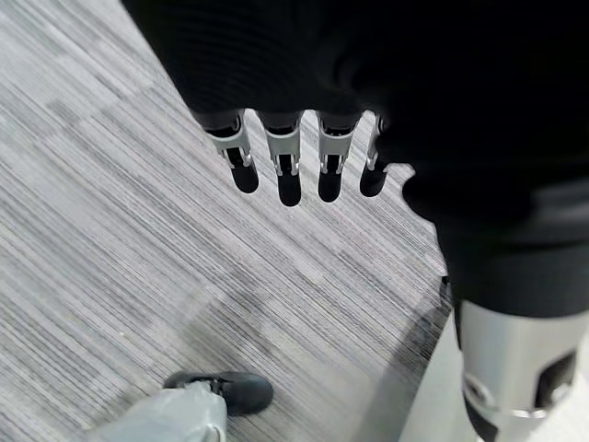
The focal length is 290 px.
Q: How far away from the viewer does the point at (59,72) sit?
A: 61.5 cm
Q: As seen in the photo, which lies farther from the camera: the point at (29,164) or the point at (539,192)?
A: the point at (29,164)
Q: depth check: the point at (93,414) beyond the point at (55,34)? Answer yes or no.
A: no
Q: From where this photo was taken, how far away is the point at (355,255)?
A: 63.1 cm
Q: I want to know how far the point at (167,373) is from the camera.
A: 47.9 cm
